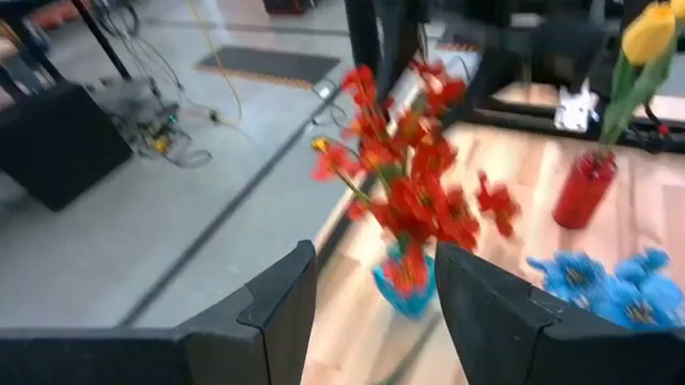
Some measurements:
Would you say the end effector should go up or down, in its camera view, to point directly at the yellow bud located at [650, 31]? Up
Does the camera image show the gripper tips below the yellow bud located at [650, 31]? Yep
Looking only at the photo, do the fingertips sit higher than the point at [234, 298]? Yep
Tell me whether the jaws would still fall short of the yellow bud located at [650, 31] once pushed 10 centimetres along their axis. Yep
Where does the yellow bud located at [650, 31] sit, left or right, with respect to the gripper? Right
